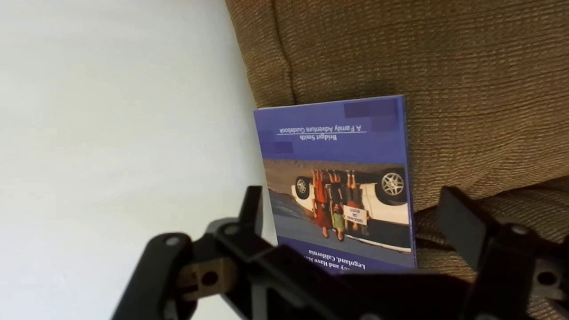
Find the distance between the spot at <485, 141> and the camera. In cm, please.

27.6 cm

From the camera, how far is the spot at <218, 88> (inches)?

15.7 in

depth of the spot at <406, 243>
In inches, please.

10.6 in

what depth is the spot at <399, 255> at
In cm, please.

27.6 cm

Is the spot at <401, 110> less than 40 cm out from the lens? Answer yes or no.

yes

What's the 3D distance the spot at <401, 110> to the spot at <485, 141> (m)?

0.086 m

